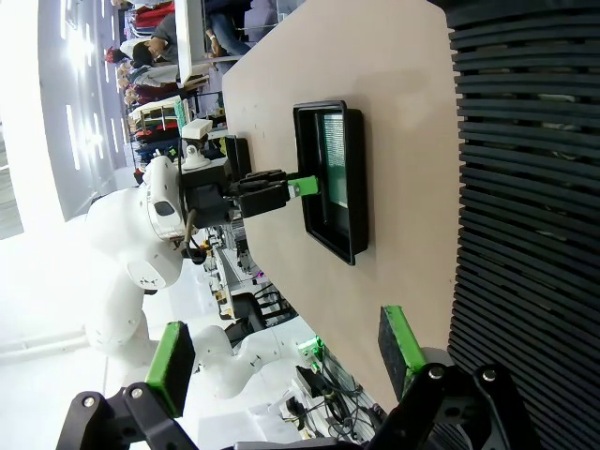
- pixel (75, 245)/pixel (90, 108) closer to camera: Pixel (75, 245)
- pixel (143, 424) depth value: 3.0 inches
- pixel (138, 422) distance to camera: 3.1 inches
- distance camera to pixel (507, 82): 6.4 inches
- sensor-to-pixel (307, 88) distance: 17.7 inches
